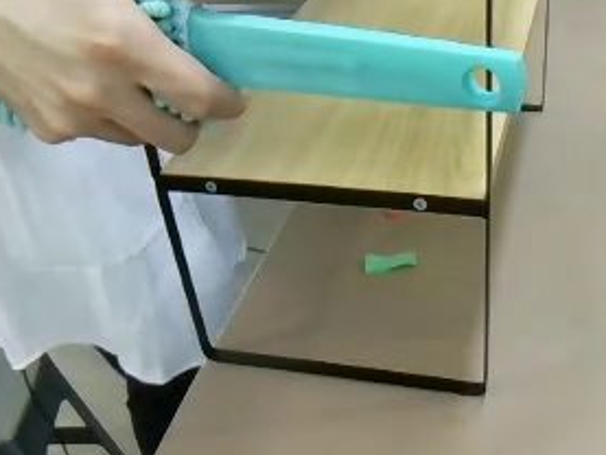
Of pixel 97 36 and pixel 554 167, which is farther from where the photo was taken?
pixel 554 167

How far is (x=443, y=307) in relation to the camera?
590 millimetres

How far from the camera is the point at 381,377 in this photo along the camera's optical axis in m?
0.537

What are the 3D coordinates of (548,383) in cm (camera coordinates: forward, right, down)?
(51.4, 16.5, 10.6)

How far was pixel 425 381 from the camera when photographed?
20.73 inches

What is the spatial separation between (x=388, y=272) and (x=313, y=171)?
188 mm

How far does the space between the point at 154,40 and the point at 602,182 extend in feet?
1.682

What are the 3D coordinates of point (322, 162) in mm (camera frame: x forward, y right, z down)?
(470, 11, -38)

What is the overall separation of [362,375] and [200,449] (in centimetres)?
12.3

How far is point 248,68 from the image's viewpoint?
0.317 m

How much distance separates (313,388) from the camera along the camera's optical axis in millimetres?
545

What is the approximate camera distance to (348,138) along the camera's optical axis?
0.489 metres

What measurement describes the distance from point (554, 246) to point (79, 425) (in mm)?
1167

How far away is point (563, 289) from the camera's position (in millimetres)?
585

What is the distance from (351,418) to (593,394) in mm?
165

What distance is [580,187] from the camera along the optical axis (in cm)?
68.9

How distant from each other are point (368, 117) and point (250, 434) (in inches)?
8.76

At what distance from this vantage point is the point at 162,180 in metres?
0.492

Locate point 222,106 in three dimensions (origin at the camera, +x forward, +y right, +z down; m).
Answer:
(0.318, -0.033, -0.049)
